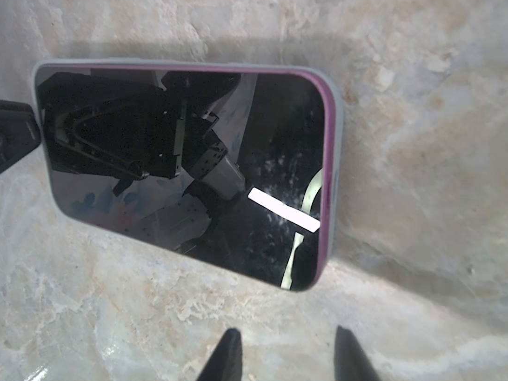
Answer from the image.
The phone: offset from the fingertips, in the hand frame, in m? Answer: 0.033 m left, 0.042 m up, 0.041 m forward
